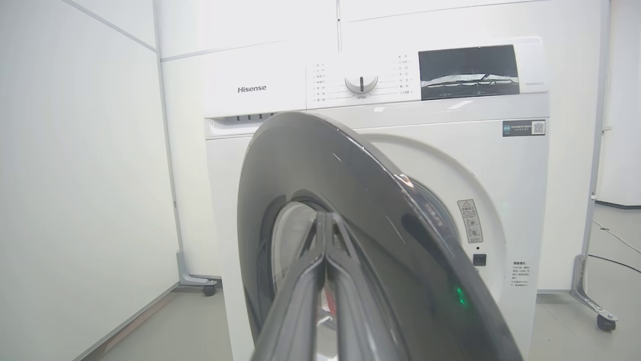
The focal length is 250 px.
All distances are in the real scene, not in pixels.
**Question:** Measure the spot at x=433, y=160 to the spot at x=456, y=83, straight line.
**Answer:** 122 mm

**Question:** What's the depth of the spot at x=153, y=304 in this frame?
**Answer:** 1190 mm

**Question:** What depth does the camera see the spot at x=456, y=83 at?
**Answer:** 358 mm

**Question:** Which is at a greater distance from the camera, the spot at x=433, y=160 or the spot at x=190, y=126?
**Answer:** The spot at x=190, y=126

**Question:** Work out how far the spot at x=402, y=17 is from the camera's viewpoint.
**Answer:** 916 mm

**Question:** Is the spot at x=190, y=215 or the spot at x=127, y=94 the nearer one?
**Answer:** The spot at x=127, y=94

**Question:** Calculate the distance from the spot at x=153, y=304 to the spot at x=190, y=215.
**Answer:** 473 mm

